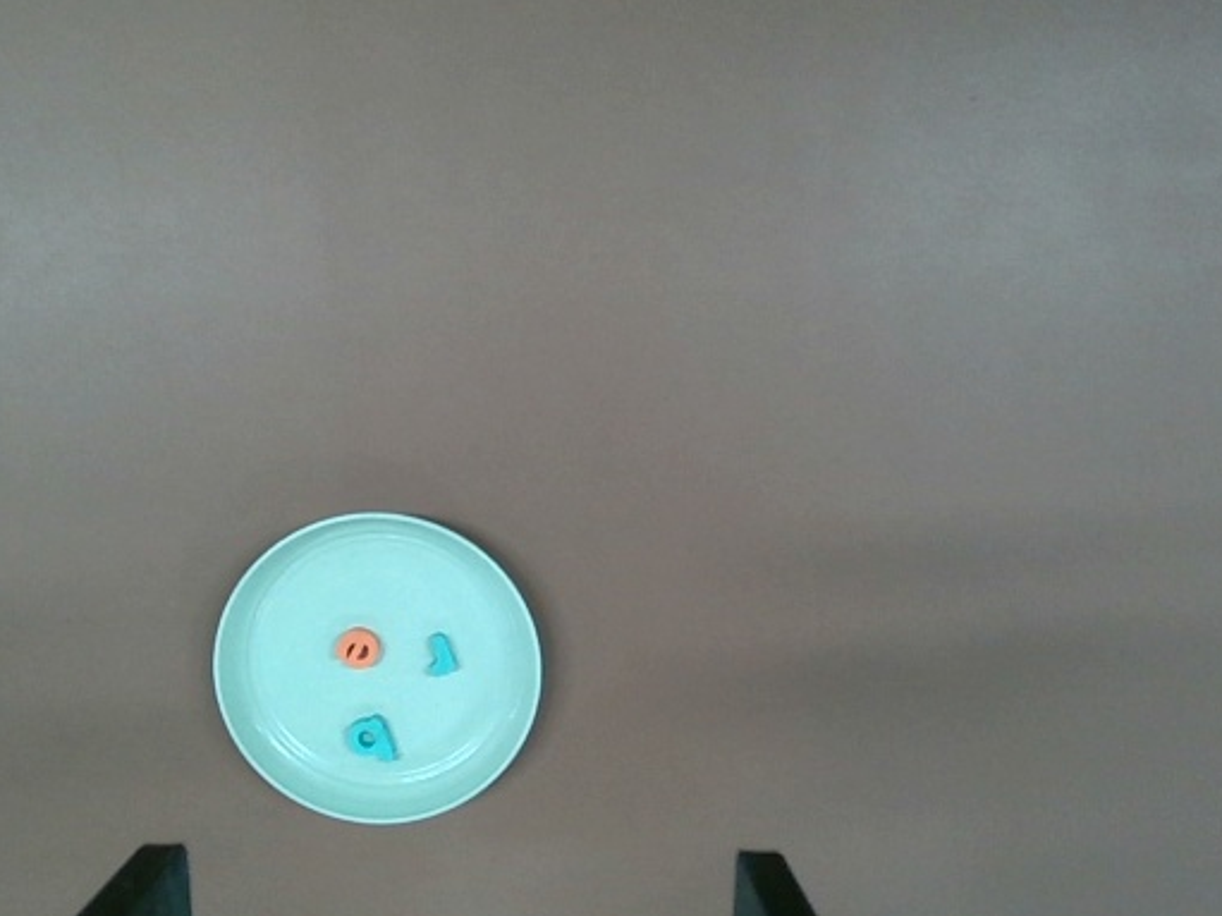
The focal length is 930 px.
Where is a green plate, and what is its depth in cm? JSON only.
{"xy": [400, 735], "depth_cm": 59.1}
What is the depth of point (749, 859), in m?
0.144
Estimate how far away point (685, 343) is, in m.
0.551
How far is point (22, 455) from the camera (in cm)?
56.0
